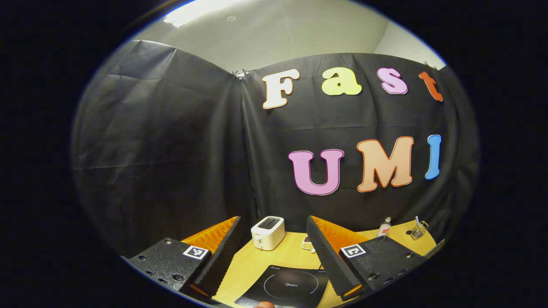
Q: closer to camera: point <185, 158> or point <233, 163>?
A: point <185, 158>
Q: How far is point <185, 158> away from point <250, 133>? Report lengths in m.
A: 0.486 metres
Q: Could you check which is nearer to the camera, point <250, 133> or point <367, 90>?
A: point <367, 90>
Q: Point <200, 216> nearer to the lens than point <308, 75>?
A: yep
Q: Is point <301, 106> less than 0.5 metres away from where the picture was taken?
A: nope
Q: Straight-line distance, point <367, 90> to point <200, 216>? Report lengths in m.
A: 1.129 metres
